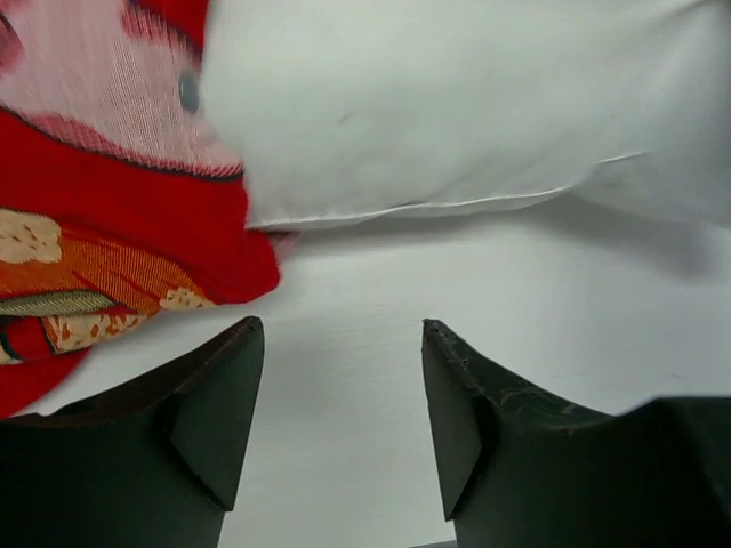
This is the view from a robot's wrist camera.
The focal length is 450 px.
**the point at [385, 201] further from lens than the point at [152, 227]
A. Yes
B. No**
A

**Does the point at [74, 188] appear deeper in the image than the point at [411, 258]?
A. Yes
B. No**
B

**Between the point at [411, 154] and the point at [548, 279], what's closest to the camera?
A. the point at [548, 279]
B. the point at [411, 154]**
B

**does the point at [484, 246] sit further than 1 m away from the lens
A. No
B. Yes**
A

